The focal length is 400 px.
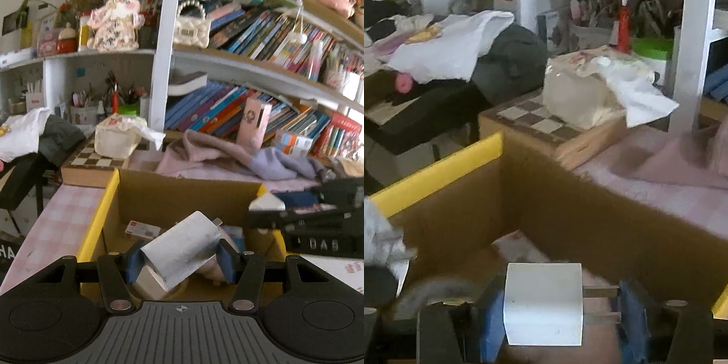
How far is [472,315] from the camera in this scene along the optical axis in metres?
0.10

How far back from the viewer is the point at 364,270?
15.2 cm

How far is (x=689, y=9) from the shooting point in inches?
19.53

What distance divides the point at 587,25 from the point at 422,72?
0.36m

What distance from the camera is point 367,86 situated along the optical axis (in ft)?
2.27

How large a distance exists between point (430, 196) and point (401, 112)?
0.37 metres

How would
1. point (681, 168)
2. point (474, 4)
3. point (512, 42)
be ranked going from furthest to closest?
point (474, 4) > point (512, 42) > point (681, 168)

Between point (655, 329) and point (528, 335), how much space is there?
0.04m

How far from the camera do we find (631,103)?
1.420ft

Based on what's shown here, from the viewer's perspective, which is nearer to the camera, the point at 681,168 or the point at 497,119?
the point at 681,168

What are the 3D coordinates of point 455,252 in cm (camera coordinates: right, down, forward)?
(-8.5, 6.5, 36.9)

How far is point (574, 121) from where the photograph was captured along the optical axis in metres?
0.51

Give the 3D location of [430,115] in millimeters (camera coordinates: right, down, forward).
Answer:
(-186, -108, 634)

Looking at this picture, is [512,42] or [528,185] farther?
[512,42]

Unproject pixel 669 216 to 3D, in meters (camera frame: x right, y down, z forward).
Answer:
(0.083, 0.024, 0.265)

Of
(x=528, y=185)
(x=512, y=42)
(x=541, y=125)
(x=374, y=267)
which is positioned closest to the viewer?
(x=374, y=267)

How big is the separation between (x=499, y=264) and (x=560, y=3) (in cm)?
69.8

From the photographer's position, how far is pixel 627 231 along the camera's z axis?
29.5cm

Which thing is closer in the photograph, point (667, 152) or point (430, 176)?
point (430, 176)

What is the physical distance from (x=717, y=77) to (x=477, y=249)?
0.46m

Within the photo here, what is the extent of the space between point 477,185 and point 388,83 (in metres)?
0.45

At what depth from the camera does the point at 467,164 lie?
1.113 feet

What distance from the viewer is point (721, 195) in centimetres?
47.2
